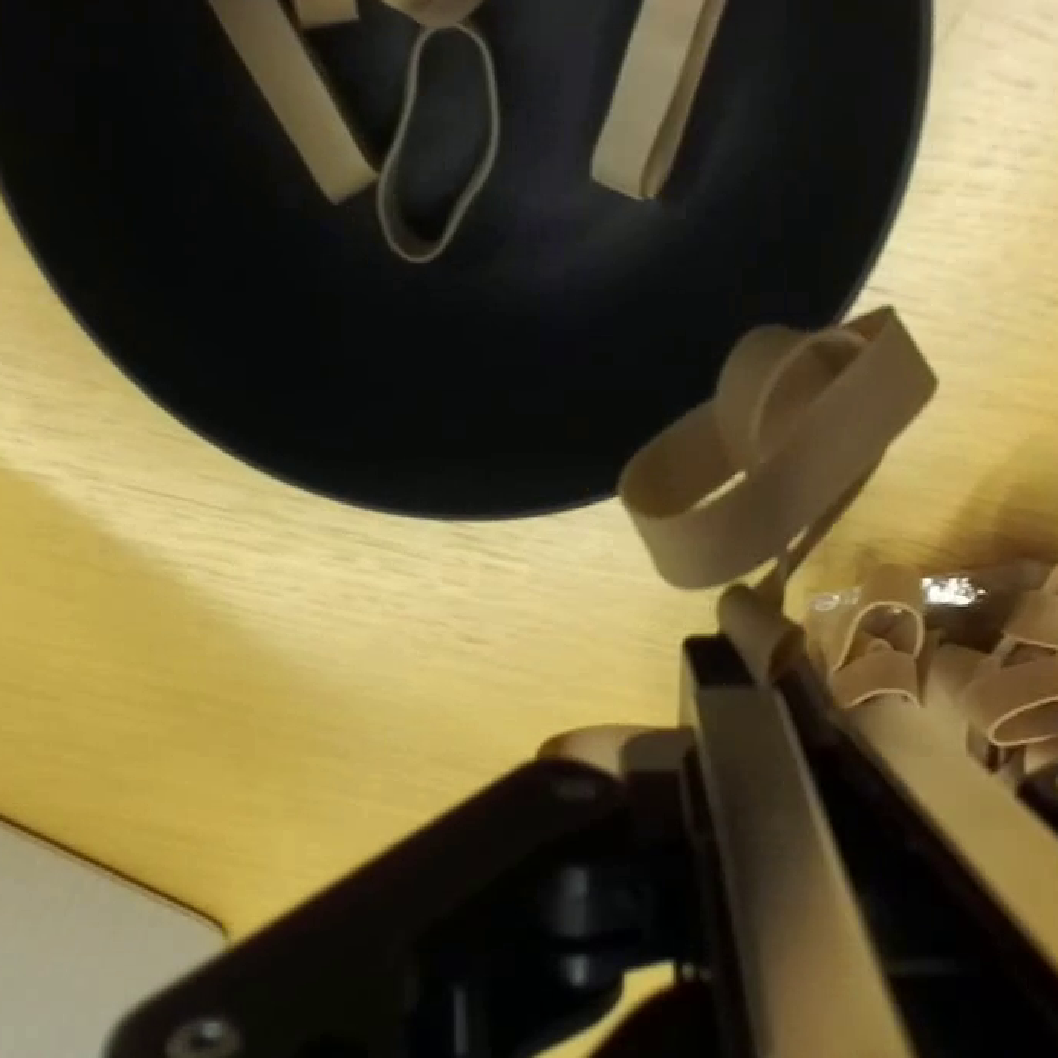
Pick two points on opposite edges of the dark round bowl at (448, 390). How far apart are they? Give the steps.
True size ≈ 16.4 cm
Edges: (37, 257), (873, 257)
Apparent size = 873 - 37 = 836 px
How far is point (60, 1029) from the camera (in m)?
0.369
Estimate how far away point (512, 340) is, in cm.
27.6
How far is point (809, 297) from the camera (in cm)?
23.4
